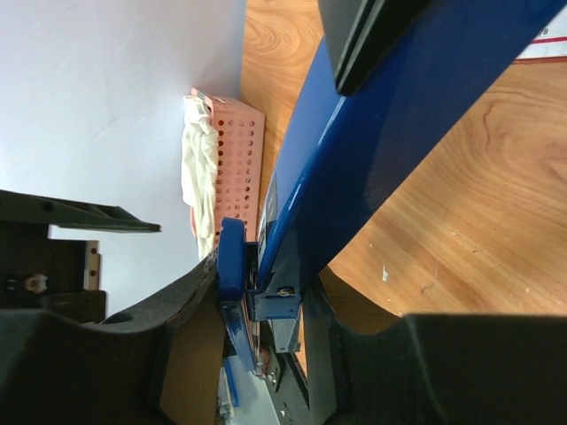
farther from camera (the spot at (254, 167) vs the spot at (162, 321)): the spot at (254, 167)
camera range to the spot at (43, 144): 61 centimetres
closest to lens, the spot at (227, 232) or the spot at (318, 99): the spot at (318, 99)
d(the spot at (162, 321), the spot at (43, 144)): 68 centimetres
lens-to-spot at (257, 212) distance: 58 centimetres
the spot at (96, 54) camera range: 57 centimetres
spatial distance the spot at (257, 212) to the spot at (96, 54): 38 centimetres
